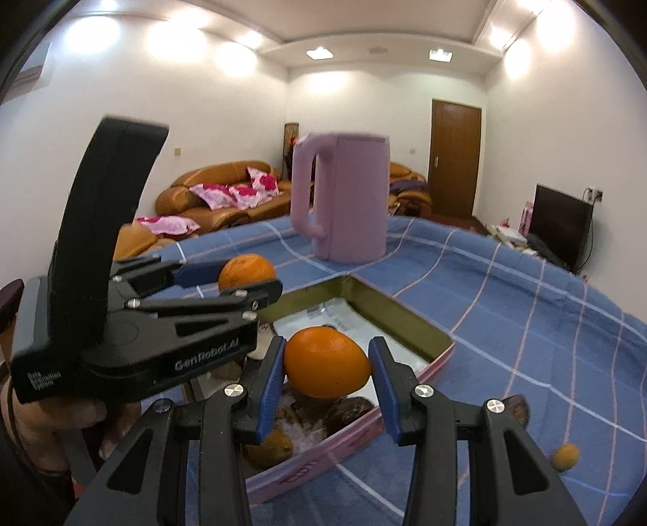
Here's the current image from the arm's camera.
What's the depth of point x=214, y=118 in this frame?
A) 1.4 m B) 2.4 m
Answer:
B) 2.4 m
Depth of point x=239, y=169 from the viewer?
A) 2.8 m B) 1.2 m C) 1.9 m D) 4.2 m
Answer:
A) 2.8 m
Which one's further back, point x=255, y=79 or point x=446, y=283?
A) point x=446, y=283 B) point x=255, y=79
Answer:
B) point x=255, y=79
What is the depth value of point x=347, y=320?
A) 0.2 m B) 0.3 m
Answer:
B) 0.3 m
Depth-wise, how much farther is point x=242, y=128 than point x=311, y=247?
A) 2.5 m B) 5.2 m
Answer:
A) 2.5 m
